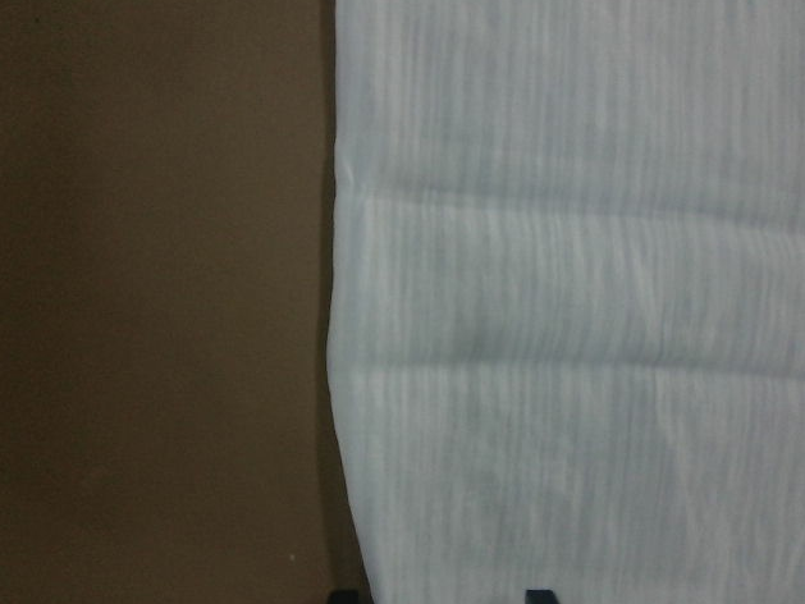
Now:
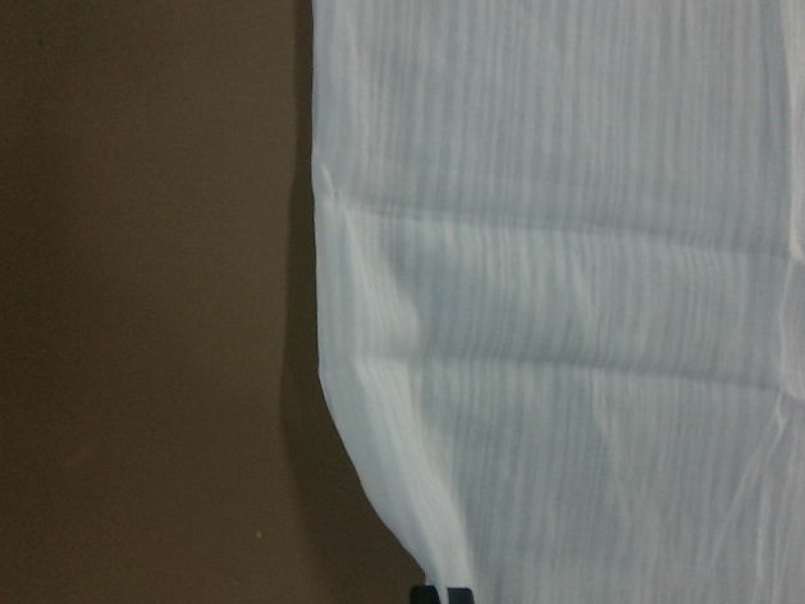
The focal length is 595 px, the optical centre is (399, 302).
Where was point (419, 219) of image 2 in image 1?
[460, 207]
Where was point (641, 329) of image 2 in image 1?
[709, 323]
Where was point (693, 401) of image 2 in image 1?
[766, 401]
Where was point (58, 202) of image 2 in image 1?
[60, 200]
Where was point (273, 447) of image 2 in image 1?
[306, 464]
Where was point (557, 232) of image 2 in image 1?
[614, 217]
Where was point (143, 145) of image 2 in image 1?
[153, 133]
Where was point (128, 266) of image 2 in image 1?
[140, 269]
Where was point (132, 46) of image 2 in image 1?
[136, 22]
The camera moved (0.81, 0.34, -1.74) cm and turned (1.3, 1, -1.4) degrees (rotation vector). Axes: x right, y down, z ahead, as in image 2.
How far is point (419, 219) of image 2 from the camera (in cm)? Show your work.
Same point in image 1: (460, 207)
Lens distortion: small
With the camera's turn undone = (460, 207) rotated by (-1.3, -1, 1.4) degrees = (451, 222)
Parallax in x = 451 - 419 = 32 px
Pixels from centre = 451 - 399 = 52 px
Depth = (focal length · move right - pixels from centre · move ahead) / parallax = (595 · 0.81 - 52 · (-1.74)) / 32 = (481.95 - (-90.48)) / 32 = 572.43 / 32 = 17.9 cm
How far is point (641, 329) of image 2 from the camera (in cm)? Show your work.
Same point in image 1: (709, 323)
Lens distortion: small
With the camera's turn undone = (709, 323) rotated by (-1.3, -1, 1.4) degrees = (696, 344)
Parallax in x = 696 - 641 = 55 px
Pixels from centre = 696 - 399 = 297 px
Depth = (focal length · move right - pixels from centre · move ahead) / parallax = (595 · 0.81 - 297 · (-1.74)) / 55 = (481.95 - (-516.78)) / 55 = 998.73 / 55 = 18.2 cm
